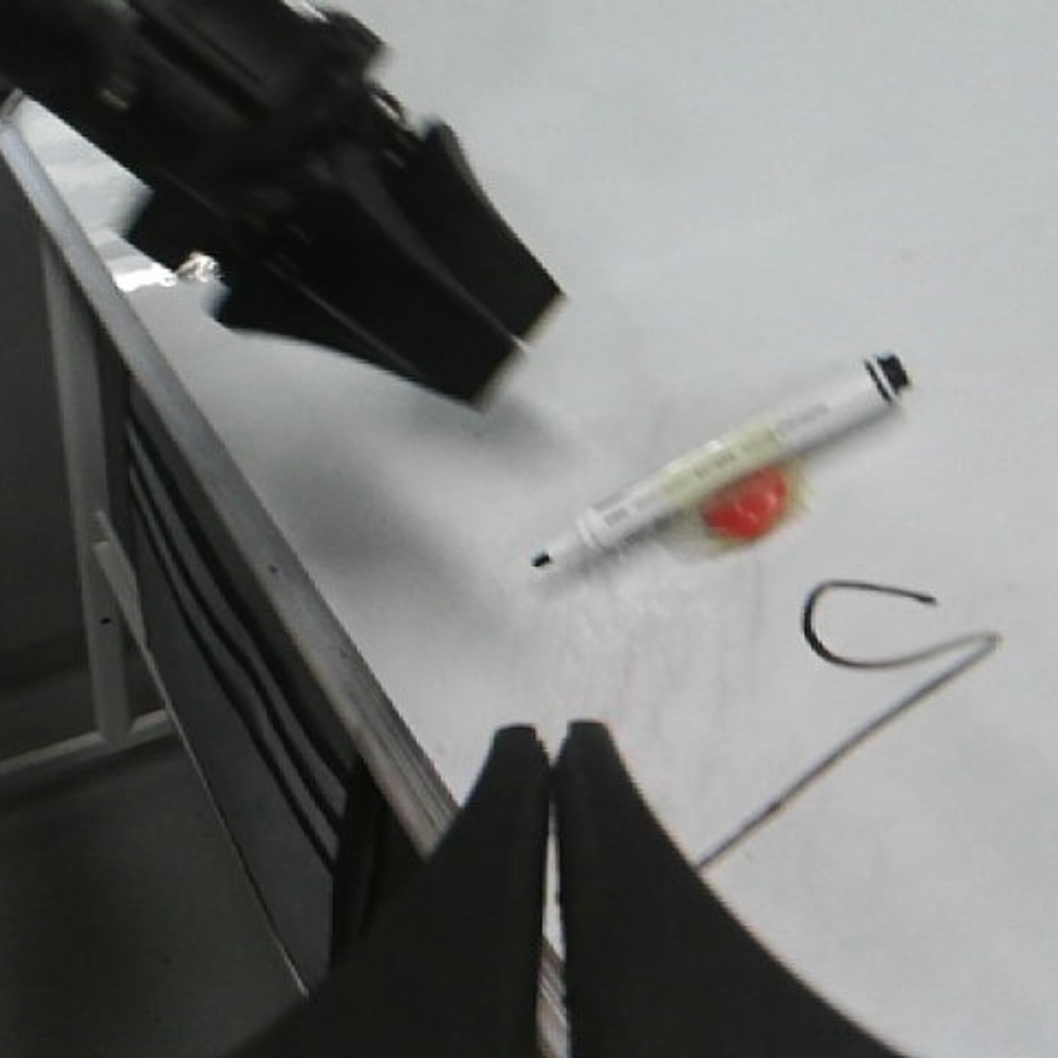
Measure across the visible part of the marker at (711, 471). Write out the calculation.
Real span ≈ 13.6 cm
Endpoints: (535, 564), (904, 371)
Apparent span = sqrt((904 - 535)^2 + (564 - 371)^2) = 416 px
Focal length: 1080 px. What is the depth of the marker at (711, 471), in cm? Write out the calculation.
Depth = focal length * real span / apparent span = 1080 * 13.6 / 416 = 35.3 cm
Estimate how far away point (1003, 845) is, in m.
0.288
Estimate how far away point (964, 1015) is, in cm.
28.0
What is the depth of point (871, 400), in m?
0.345
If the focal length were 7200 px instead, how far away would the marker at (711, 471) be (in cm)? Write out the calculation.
Depth = focal length * real span / apparent span = 7200 * 13.6 / 416 = 235.4 cm
